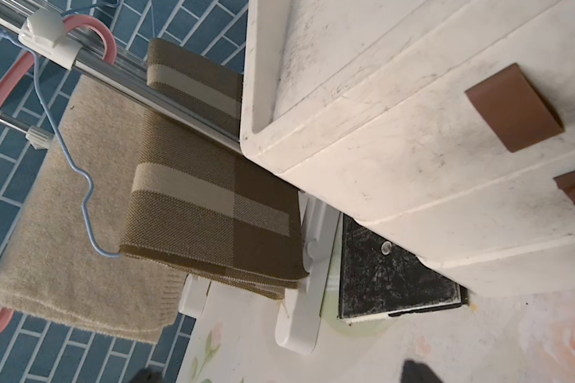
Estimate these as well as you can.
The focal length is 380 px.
jaw tip to the black notebook at pixel 388,286 distance - 13 inches.
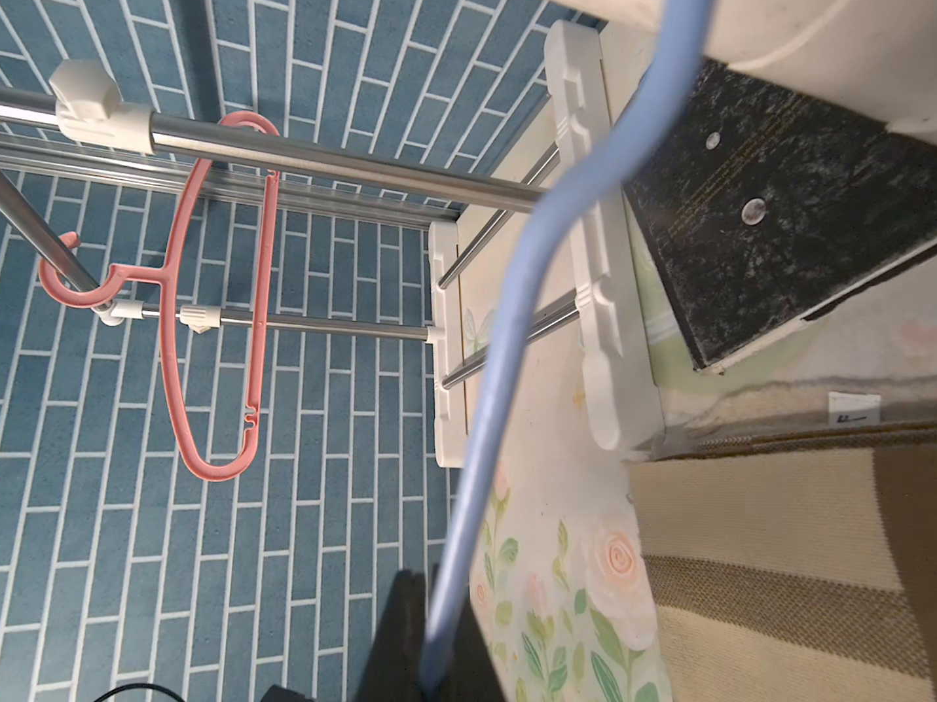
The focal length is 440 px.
jaw tip to the striped cloth at pixel 844,569 distance - 9 inches.
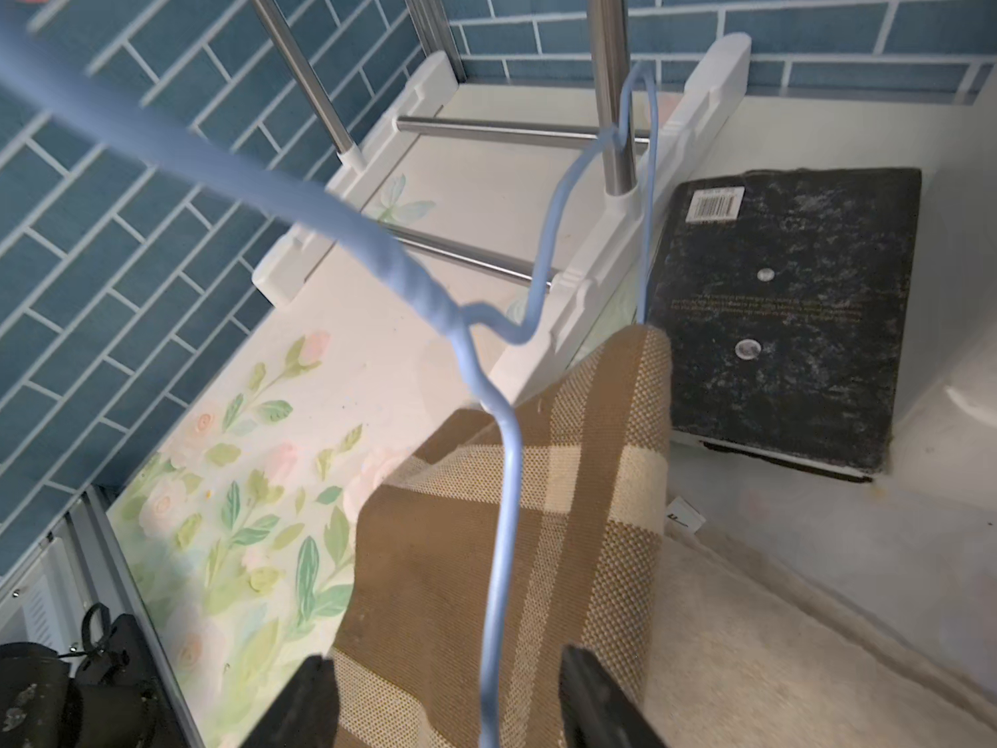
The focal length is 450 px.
jaw tip to the striped cloth at pixel 596,422 distance - 4 inches.
